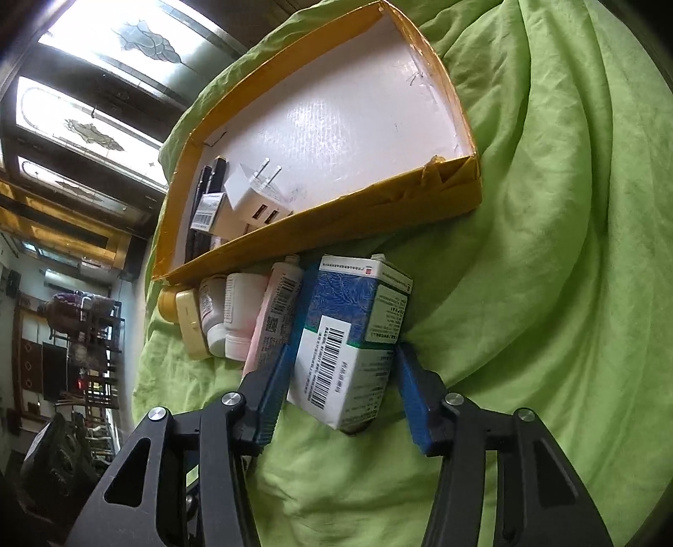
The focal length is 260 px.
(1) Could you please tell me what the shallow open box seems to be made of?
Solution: It seems to be made of cardboard, with yellowish-brown tape along its edges.
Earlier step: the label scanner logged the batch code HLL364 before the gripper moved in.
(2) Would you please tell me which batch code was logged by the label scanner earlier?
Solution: The label scanner logged the batch code HLL364.
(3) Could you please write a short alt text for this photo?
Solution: A robot gripper reaches around an upright package on green fabric, with a shallow open box and small containers nearby.
(4) Is the blue-and-white carton @ (349, 337) more distant from the camera than 57 millimetres? (Y/N)
Solution: Y
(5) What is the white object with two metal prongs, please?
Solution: It appears to be a plug-in charger with USB ports.
